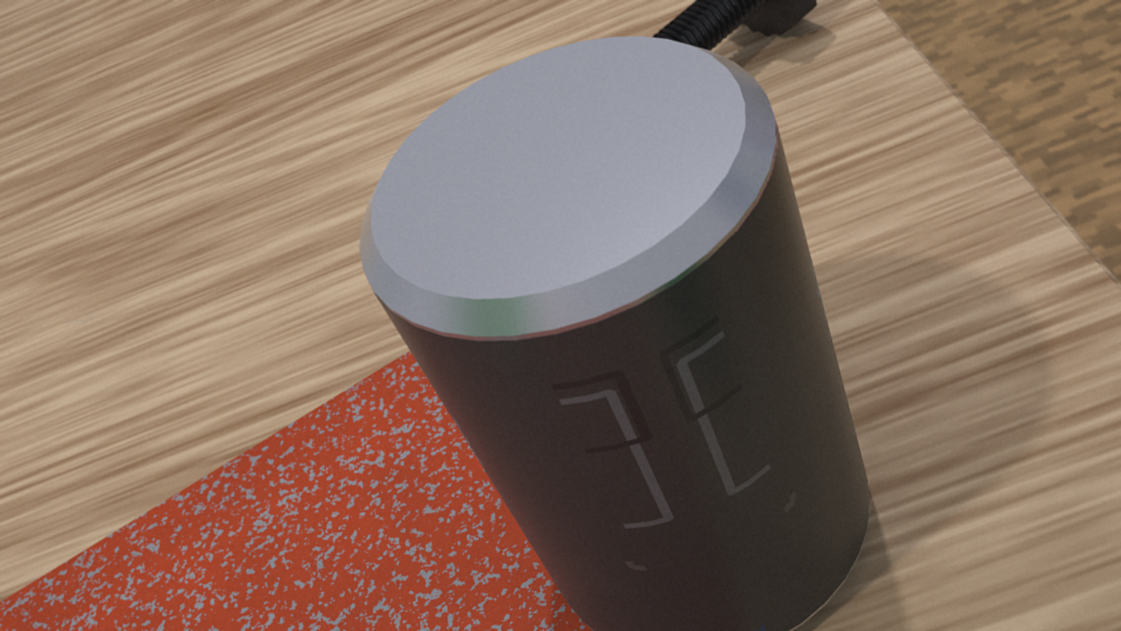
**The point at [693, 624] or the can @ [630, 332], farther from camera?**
point at [693, 624]

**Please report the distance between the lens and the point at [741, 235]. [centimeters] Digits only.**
18

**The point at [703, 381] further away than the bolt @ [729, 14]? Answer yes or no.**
No.

